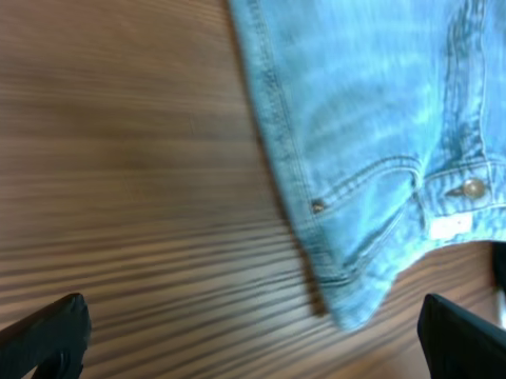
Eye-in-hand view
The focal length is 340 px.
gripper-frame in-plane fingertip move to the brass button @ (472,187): right 18 centimetres, then down 5 centimetres
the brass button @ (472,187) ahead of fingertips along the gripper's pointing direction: 19 centimetres
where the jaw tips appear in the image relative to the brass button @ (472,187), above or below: below
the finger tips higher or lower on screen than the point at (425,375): higher
